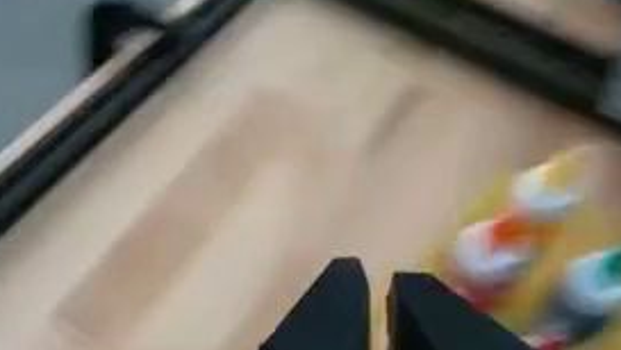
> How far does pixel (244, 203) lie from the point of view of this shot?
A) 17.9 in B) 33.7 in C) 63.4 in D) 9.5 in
A
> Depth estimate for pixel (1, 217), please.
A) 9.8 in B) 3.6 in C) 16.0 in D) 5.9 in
C
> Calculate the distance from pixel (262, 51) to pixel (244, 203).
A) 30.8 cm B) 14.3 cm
B
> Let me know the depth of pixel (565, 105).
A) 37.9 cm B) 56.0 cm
B
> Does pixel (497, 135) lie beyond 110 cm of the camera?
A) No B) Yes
A
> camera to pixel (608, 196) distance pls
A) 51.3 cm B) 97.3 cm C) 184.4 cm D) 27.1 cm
A
